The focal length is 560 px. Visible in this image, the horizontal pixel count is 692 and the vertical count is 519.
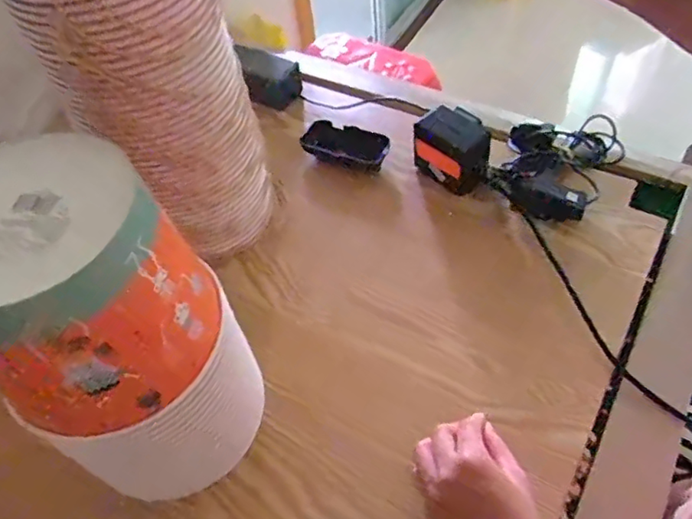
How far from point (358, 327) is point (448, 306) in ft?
0.304

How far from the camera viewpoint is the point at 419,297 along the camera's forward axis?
0.580 meters

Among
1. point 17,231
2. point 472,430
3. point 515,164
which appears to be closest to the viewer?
point 17,231

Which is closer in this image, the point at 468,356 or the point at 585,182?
the point at 468,356

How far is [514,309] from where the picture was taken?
55.8cm

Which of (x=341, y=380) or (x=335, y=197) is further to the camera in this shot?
(x=335, y=197)

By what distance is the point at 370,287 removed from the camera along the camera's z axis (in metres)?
0.599

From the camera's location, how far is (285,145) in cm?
71.4

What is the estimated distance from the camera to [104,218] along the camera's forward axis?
305mm

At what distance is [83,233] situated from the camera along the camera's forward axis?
301 mm

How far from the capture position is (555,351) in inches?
21.03

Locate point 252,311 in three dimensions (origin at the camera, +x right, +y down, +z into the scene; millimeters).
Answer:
(-97, 54, 583)

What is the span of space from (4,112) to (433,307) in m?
0.589

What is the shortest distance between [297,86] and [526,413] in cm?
52.5

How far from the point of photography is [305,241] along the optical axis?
0.650 m

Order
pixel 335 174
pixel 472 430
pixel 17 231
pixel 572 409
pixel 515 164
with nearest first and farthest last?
pixel 17 231, pixel 472 430, pixel 572 409, pixel 515 164, pixel 335 174

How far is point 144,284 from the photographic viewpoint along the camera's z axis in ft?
1.053

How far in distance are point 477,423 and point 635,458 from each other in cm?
30.2

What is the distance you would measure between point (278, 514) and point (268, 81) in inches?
21.41

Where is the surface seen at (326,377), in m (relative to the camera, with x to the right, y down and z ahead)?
(-0.018, 0.112, 0.535)

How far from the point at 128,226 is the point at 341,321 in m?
0.300

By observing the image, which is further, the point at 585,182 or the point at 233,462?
the point at 585,182

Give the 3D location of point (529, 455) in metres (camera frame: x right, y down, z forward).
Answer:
(0.160, 0.171, 0.493)
